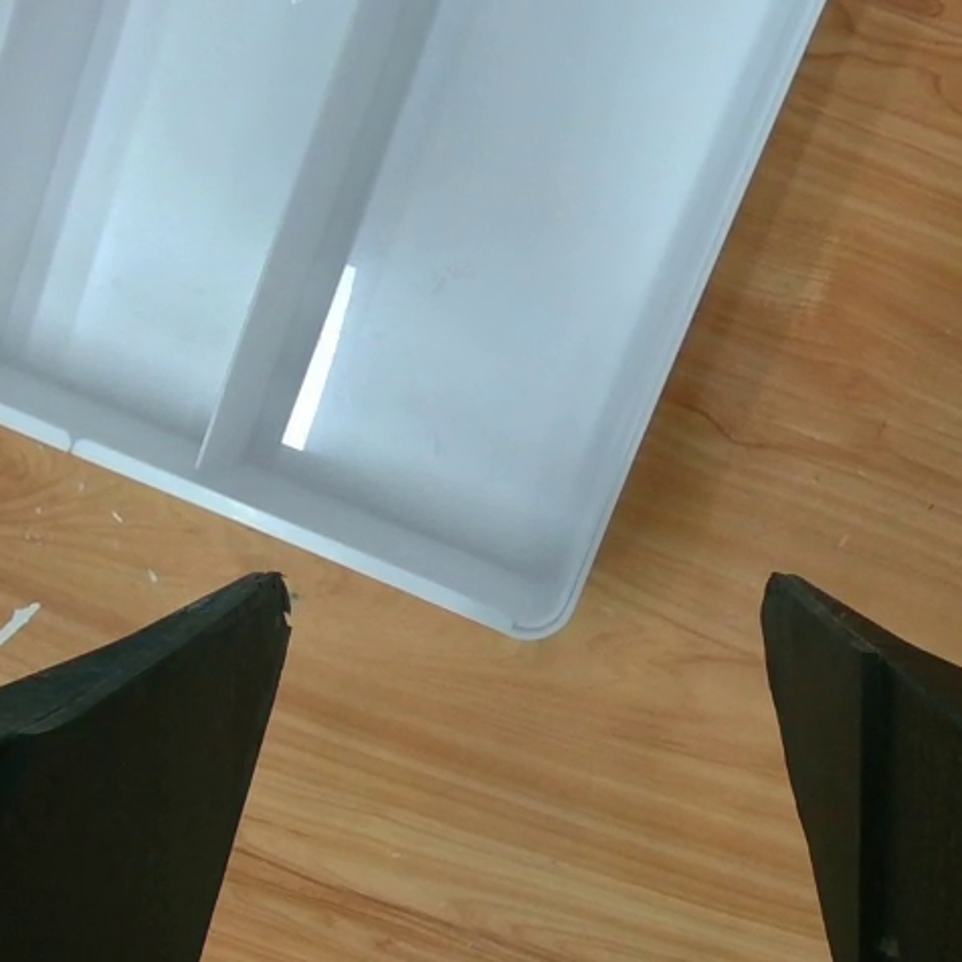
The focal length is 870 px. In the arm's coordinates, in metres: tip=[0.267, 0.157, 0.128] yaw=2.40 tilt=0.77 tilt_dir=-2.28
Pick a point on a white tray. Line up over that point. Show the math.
White tray: pixel (287, 243)
Going straight down, the gripper lands at: (550, 509)
Offset right in the image: about -0.075 m
Offset up in the image: about 0.078 m
Image right, in the arm's axes = (cos(yaw), sin(yaw)) = (cos(2.40), sin(2.40)) = (-0.737, 0.675)
Image up, in the arm's axes = (-sin(yaw), cos(yaw)) = (-0.675, -0.737)
Move = offset right * image right + offset up * image up = -0.075 * (-0.737, 0.675) + 0.078 * (-0.675, -0.737) = (0.003, -0.108) m
New position = tip + move = (0.267, 0.157) + (0.003, -0.108) = (0.270, 0.049) m
Distance to move = sqrt(0.003^2 + (-0.108)^2) = 0.108 m
Lined up before moving (within 0.02 m)? 0.108 >= 0.02, so no
